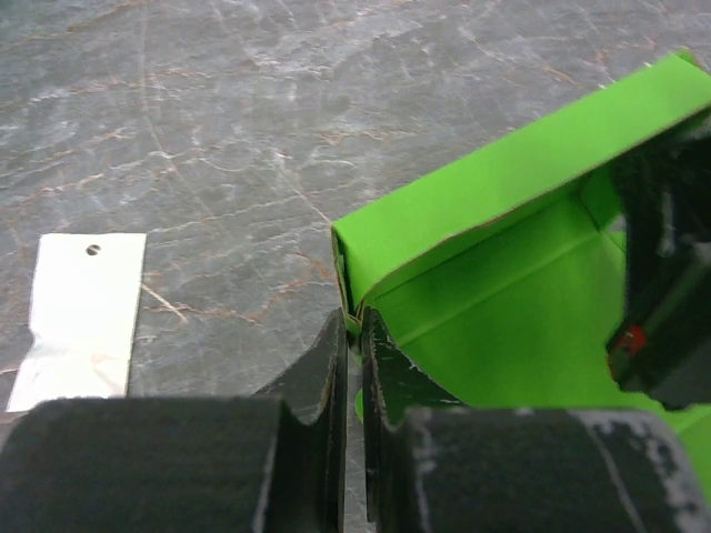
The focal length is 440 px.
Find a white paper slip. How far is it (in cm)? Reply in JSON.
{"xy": [87, 274], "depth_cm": 19.5}
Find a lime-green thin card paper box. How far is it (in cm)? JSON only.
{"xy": [490, 261], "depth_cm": 19.3}
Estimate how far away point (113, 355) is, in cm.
18.2
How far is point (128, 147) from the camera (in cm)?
22.1
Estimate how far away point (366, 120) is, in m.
0.224
